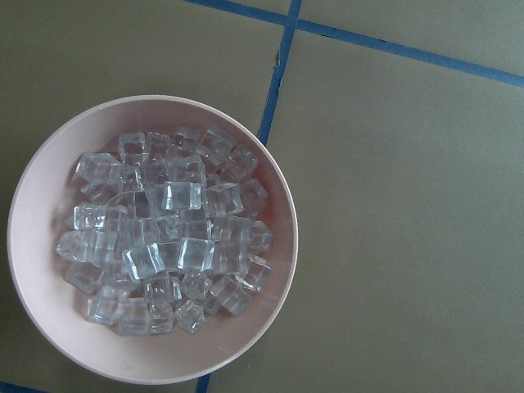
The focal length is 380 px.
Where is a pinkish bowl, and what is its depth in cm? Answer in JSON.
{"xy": [178, 356], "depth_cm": 30.1}
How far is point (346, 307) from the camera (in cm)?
36.5
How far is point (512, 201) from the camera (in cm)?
36.9
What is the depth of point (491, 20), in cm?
36.8
